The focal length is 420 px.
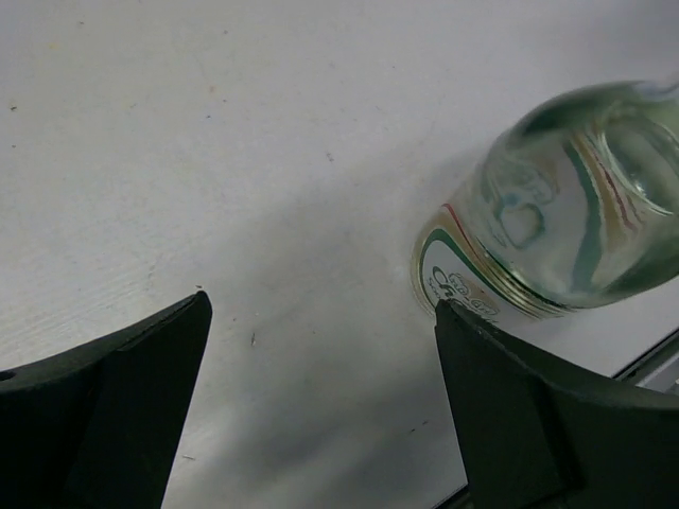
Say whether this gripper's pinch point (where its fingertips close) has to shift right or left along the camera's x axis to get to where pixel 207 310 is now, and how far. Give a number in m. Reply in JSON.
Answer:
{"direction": "left", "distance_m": 0.041}

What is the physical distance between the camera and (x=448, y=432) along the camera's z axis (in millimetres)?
202

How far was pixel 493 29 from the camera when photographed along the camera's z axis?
0.906 feet

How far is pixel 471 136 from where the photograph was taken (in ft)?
0.819

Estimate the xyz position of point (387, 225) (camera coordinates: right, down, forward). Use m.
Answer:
(0.027, -0.017, 0.227)

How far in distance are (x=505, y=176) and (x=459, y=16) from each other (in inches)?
8.12

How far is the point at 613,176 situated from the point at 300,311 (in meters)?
0.145

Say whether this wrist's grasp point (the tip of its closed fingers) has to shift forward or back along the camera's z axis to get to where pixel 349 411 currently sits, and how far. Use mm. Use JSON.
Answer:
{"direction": "forward", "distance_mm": 48}

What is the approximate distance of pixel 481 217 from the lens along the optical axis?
5.34 inches

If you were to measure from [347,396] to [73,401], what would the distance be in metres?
0.142

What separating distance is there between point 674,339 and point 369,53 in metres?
0.245

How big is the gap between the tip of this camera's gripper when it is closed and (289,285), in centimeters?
6.4

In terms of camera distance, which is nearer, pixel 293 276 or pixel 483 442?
pixel 483 442

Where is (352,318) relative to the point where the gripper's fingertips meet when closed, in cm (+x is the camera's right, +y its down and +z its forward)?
(1.3, 1.3, 6.1)

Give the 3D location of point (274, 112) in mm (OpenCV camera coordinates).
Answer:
(-36, -83, 237)

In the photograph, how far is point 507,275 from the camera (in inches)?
5.22

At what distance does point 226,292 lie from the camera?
0.206 metres

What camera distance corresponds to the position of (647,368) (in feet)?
0.738

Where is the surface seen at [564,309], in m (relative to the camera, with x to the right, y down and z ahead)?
(0.072, 0.016, 0.130)

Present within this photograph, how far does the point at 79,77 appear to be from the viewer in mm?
227

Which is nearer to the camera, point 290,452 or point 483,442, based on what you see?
point 483,442

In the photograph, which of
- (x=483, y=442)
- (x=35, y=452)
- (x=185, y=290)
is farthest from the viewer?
(x=185, y=290)

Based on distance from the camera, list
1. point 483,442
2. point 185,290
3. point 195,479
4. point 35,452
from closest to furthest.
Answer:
point 35,452
point 483,442
point 195,479
point 185,290

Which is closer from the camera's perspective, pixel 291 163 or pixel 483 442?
pixel 483 442

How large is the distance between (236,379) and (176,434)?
0.074 meters

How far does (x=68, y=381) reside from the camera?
0.075 meters
